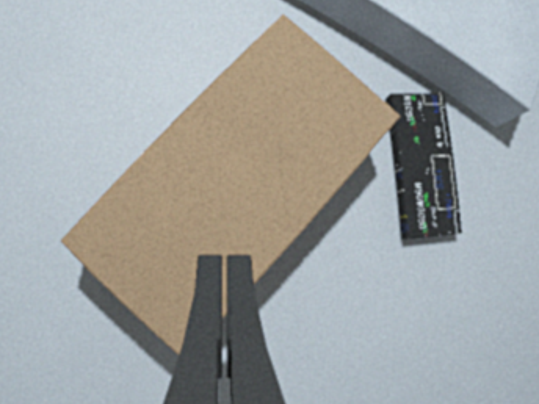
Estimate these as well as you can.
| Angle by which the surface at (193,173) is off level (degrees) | 0 |
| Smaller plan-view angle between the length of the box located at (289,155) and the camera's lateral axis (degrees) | 48 |
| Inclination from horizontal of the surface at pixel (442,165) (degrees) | 0 |
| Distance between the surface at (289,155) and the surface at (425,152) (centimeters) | 9.3 |
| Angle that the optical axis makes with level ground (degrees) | 80 |
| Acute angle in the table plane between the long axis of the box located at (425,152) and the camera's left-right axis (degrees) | 86 |
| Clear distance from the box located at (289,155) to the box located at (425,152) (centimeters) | 1.4 |
